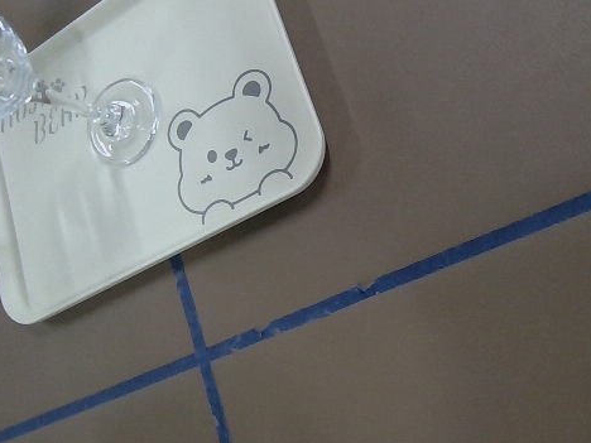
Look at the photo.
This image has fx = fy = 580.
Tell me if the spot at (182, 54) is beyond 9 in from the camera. Yes.
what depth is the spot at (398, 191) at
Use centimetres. Around 36.4 cm.
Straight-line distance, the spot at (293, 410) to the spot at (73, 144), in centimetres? Around 28.6 cm.
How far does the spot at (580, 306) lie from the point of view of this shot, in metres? Around 0.308 m.
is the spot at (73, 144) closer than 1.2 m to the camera Yes.
